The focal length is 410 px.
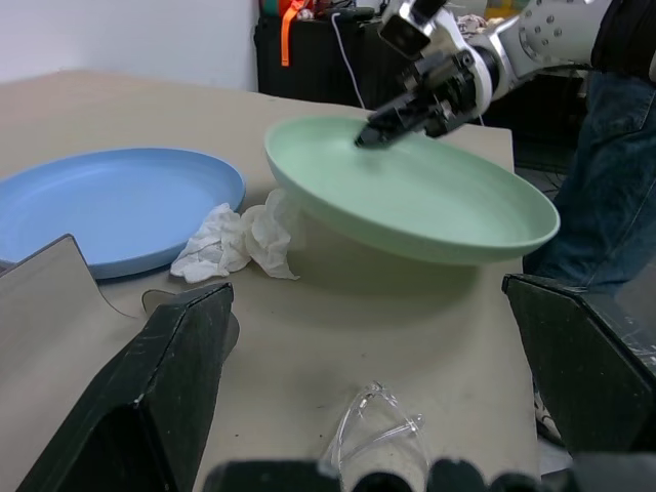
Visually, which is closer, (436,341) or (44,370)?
(44,370)

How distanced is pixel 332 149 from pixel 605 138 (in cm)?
66.0

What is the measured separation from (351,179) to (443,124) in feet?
0.305

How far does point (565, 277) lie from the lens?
2.748 ft

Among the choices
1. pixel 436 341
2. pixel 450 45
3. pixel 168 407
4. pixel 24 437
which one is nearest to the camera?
pixel 168 407

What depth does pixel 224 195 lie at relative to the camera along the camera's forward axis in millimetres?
326

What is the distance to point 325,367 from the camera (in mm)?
202

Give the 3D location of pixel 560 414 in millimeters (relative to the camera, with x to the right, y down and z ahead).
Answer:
(46, 33, 79)

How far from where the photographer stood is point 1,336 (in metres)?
0.173

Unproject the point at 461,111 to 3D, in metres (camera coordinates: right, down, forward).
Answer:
(0.109, -0.112, 0.329)

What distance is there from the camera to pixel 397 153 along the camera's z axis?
34.9 centimetres

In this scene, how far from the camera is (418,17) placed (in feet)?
0.953

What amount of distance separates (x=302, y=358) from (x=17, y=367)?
127 millimetres

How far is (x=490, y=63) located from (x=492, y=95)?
2.6 cm

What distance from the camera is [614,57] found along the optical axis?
0.949 feet

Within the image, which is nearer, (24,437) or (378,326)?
(24,437)

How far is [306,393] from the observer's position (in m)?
0.189
